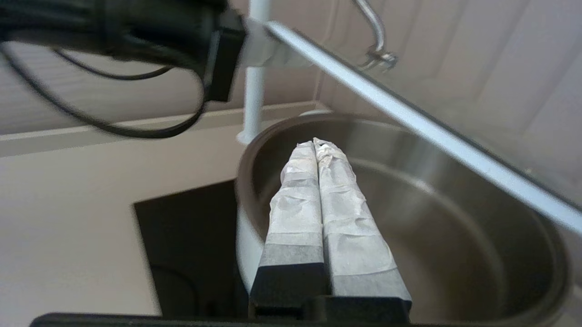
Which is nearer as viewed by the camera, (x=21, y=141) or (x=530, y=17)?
(x=530, y=17)

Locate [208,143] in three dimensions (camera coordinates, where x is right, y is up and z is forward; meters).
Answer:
(-0.151, 0.038, 0.528)

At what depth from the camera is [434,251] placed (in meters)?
0.357

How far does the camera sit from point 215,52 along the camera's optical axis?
20.9 centimetres

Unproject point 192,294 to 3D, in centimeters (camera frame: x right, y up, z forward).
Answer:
(-10.0, -13.0, 29.0)

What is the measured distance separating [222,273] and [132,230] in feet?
0.419

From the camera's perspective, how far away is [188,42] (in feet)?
0.668

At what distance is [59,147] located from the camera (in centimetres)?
46.4

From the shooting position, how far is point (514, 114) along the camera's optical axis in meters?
0.385

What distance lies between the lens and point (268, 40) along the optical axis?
0.805 ft

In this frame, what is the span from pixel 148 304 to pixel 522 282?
35.3cm

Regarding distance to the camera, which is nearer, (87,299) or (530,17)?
(87,299)

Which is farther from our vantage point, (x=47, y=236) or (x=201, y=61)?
(x=47, y=236)

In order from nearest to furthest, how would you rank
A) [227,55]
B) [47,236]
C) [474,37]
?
[227,55]
[47,236]
[474,37]

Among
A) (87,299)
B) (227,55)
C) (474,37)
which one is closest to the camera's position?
(227,55)

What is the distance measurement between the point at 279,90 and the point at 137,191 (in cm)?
39.9

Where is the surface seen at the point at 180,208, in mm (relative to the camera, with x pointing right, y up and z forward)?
(-149, -58, 387)

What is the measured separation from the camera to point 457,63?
437 mm

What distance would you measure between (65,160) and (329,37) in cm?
55.9

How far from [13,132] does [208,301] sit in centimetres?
45.7

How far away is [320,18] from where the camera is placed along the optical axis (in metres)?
0.641

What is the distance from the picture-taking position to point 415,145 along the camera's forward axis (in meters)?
0.411

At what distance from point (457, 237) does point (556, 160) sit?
0.155 m
